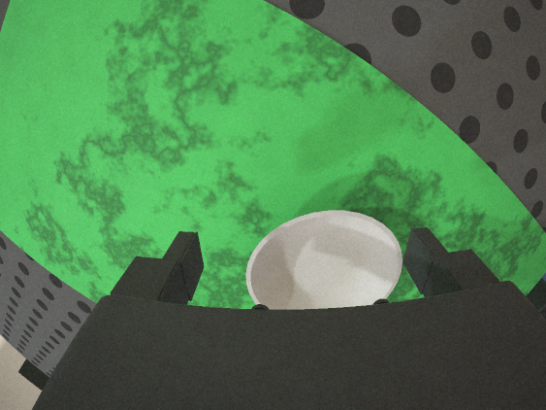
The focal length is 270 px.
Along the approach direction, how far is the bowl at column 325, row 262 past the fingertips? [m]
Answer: 0.046 m
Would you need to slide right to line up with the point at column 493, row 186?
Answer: yes
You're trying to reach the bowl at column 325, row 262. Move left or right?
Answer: right
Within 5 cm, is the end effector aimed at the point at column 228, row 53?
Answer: no
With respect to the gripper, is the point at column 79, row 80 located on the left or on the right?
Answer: left
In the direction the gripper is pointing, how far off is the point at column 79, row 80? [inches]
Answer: 1.8 in
